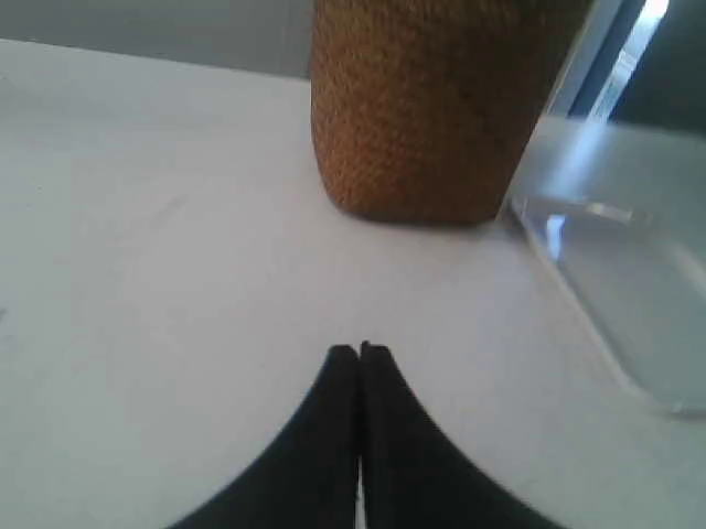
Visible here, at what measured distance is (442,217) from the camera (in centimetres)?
47.9

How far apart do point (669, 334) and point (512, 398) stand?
0.591 ft

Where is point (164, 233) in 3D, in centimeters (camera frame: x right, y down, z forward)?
(-13.2, -0.5, 38.6)

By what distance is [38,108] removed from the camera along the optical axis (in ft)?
1.628

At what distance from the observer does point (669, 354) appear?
0.405 meters

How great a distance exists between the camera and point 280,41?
3.329 ft

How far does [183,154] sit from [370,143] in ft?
0.584

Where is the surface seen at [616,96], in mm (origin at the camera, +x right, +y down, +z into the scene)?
(589, -320, 1219)

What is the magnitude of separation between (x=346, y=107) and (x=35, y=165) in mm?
241

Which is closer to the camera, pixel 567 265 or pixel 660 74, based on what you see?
pixel 567 265

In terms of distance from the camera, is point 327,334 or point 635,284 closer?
point 327,334

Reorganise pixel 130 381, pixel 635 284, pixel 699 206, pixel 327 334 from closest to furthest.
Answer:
1. pixel 130 381
2. pixel 327 334
3. pixel 635 284
4. pixel 699 206

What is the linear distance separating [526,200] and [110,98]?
1.447ft

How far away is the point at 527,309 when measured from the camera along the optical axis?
41.5 centimetres

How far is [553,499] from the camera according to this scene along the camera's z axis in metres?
0.277

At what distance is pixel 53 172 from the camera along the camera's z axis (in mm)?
416

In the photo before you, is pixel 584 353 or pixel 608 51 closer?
pixel 584 353

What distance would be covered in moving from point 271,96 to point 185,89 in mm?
103

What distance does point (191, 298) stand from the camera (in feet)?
1.104

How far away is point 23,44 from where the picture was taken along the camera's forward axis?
61.0 centimetres

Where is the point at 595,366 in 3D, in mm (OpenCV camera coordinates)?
(167, 87, 375)

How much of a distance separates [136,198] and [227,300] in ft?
0.428

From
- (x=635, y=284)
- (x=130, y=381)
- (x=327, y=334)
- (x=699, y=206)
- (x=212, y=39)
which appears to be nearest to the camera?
(x=130, y=381)
